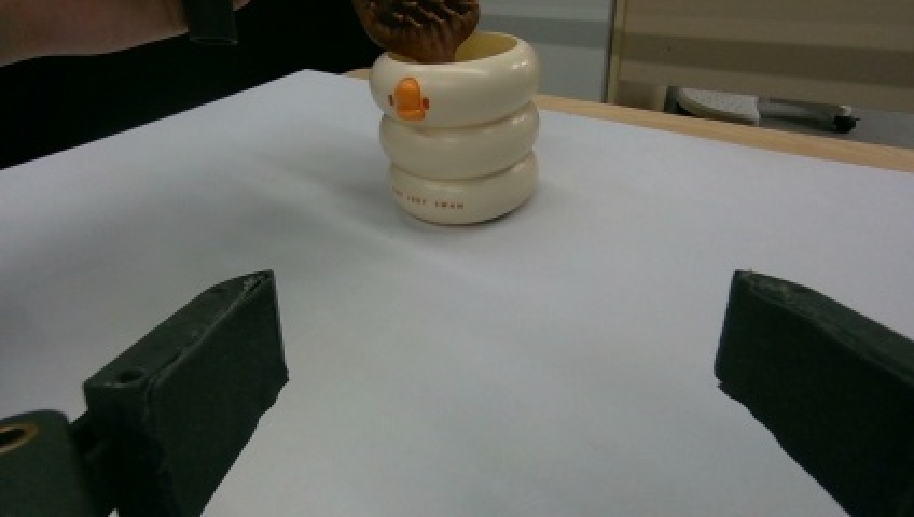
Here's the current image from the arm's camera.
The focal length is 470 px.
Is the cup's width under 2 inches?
no

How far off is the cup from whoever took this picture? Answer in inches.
10.4 inches

